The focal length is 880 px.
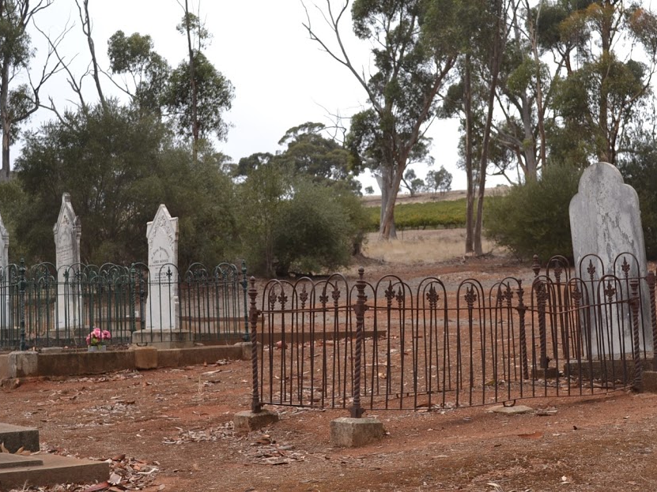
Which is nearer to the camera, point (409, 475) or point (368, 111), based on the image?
point (409, 475)

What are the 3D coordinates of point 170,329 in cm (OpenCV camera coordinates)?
(-271, 144, 1511)

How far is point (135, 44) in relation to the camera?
4818 centimetres

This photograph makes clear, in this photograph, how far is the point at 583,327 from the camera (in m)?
10.2

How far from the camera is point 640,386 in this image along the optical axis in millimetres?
8948

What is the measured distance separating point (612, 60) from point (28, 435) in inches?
1277

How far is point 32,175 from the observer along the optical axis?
32.8 metres

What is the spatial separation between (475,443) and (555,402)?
7.05ft

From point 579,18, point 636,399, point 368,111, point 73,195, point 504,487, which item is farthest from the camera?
point 368,111

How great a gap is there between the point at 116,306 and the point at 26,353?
2.03 m

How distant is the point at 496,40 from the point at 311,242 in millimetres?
12412

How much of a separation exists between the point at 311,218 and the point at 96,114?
9.23 m

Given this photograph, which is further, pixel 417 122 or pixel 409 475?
pixel 417 122

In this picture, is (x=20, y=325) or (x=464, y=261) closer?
(x=20, y=325)

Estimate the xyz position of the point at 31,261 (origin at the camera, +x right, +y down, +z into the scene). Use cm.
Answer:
(-1095, 58, 3236)

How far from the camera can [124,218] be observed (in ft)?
105

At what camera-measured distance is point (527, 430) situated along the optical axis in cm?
713

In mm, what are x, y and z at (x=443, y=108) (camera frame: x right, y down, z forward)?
(5925, -7064, 45393)

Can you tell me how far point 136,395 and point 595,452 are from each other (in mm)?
7034

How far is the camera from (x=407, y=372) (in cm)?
1154

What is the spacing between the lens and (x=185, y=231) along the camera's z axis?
31109 mm

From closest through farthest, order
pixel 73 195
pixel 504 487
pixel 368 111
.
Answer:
pixel 504 487, pixel 73 195, pixel 368 111

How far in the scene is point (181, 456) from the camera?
771 cm
